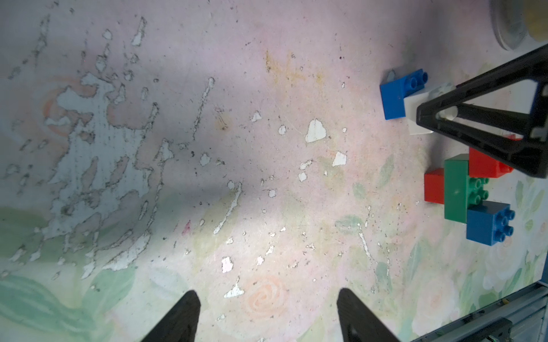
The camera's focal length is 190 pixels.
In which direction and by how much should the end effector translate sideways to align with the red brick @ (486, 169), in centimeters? right: 19.8 centimeters
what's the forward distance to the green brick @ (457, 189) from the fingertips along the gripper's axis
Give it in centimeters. approx. 11.0 centimeters
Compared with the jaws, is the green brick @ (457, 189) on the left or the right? right
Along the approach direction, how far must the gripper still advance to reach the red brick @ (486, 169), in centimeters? approx. 9.7 centimeters
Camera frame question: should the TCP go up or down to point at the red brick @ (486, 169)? up
